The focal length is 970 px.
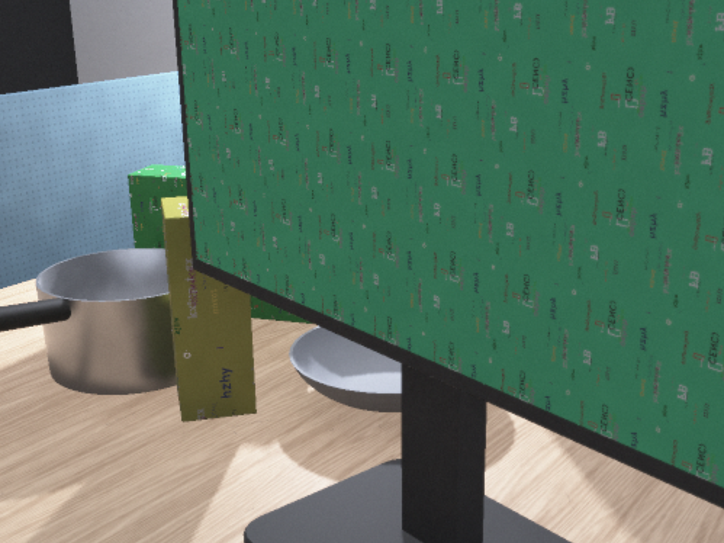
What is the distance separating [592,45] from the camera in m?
0.46

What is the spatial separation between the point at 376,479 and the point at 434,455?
12.5 cm

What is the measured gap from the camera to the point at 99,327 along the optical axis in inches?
35.60

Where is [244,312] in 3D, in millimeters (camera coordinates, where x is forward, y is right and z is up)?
(853, -102, -36)

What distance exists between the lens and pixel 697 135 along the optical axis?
1.406 ft

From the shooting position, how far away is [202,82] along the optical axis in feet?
2.45

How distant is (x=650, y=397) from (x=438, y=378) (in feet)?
0.52

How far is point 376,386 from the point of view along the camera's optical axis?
92.5 centimetres

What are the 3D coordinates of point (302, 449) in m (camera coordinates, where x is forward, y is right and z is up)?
(0.819, -0.050, -0.150)

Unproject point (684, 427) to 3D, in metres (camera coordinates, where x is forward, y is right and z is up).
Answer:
(0.466, 0.156, -0.075)

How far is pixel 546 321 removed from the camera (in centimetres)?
52.2

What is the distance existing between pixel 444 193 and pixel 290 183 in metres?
0.15

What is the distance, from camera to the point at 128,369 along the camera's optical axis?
919 mm

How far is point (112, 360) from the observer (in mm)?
915

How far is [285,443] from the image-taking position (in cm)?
82.9
